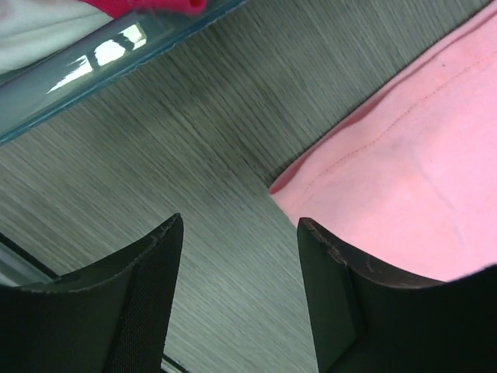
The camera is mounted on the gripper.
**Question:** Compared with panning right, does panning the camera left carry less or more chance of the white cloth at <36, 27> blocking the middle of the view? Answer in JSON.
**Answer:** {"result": "more"}

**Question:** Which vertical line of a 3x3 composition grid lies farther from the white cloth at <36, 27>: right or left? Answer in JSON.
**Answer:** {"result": "right"}

